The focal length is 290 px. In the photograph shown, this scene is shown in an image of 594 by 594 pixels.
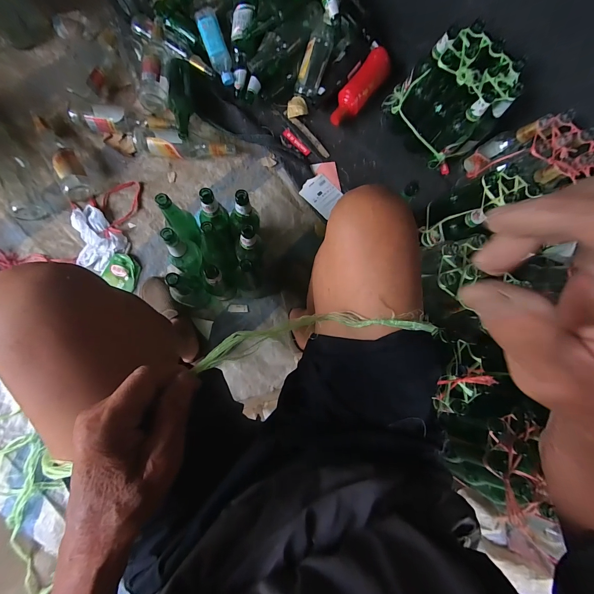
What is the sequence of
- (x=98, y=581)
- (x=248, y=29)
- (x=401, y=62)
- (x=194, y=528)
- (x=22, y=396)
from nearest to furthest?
(x=98, y=581)
(x=22, y=396)
(x=194, y=528)
(x=248, y=29)
(x=401, y=62)

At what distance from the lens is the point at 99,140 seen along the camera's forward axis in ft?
2.858

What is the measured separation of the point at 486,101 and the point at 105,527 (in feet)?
3.381

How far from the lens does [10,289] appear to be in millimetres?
259

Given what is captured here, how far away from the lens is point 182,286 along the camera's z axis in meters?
0.572

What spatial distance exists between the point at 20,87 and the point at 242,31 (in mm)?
679

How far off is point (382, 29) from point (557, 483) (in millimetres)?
1307

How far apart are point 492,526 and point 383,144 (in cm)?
113.8

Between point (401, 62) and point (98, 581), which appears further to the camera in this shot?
point (401, 62)

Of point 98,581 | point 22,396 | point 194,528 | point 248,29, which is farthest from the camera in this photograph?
point 248,29

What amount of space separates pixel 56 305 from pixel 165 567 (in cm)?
29.1

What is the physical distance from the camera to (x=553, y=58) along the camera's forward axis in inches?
29.45

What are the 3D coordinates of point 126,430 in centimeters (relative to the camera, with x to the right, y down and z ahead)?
(-11.9, 9.3, 20.3)

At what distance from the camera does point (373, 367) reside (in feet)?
1.177

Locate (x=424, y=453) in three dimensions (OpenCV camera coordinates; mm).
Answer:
(165, 202, 375)

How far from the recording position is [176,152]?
0.831 m

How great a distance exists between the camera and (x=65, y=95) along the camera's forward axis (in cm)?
88.0

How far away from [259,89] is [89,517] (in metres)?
1.069

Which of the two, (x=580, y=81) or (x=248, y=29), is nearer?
(x=580, y=81)

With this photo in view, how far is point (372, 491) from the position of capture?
0.308 meters

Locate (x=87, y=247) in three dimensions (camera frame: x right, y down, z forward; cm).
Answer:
(-56.8, -13.4, 78.8)

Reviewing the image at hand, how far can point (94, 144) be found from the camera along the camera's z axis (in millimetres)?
849
